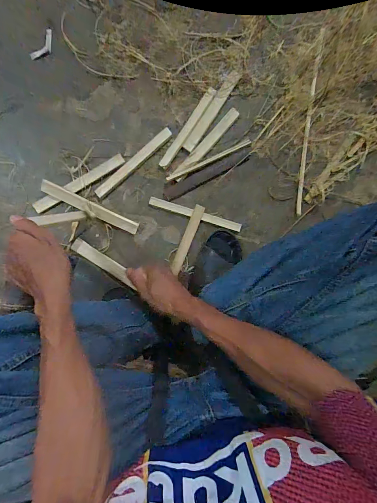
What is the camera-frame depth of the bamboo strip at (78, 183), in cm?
60.3
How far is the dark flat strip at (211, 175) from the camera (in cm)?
63.6
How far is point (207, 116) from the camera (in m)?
0.63
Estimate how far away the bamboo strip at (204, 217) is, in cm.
63.5
